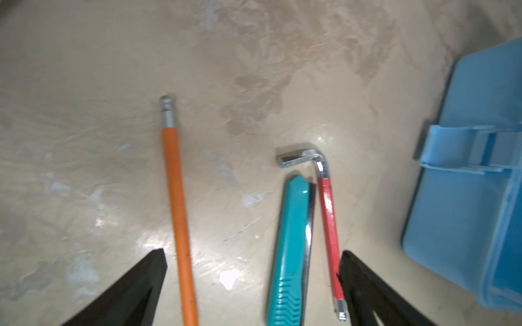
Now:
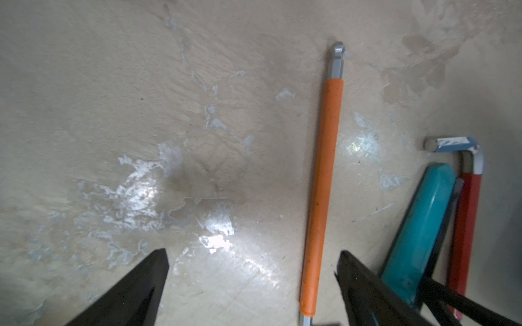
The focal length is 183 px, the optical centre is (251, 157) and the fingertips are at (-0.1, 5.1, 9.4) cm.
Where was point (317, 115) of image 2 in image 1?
[165, 158]
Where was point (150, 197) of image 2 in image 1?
out of view
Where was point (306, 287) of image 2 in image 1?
[185, 313]
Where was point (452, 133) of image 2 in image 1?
[302, 147]
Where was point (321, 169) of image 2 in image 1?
[171, 206]
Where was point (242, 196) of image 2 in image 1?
[102, 245]
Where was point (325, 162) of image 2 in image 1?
[173, 200]
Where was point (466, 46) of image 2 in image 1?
[296, 75]
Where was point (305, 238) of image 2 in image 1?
[177, 266]
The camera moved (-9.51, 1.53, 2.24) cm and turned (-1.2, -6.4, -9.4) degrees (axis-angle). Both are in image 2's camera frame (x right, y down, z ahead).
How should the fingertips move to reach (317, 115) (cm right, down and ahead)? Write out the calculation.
In image 1: (165, 158)
Lens distortion: small
Without the rotation = (165, 158) rotated by (1.2, 6.4, 9.4) degrees = (190, 142)
Parallax in x = 190 - 317 = -127 px
Pixels from centre = 190 - 251 = -61 px
Depth = (focal length × move right - pixels from centre × move ahead) / parallax = (183 × (-9.51) - (-61) × 2.24) / (-127) = (-1740.33 - (-136.64)) / (-127) = -1603.69 / (-127) = 12.6 cm
Right of the camera ≈ 4.6 cm
Down from the camera ≈ -2.7 cm
Offset = (right, down, depth) - fingertips = (4.6, -2.7, 12.6) - (-0.1, 5.1, 9.4) = (4.7, -7.8, 3.2) cm
Between the fingers? no
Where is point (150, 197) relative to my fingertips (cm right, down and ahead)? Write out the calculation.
In image 1: out of view, so can't triangulate
Estimated depth ≈ 11.2 cm
Right of the camera ≈ -6.1 cm
Down from the camera ≈ 2.3 cm
Offset = (right, down, depth) - fingertips = (-6.1, 2.3, 11.2) - (-0.1, 5.1, 9.4) = (-6.0, -2.8, 1.8) cm
Between the fingers? no
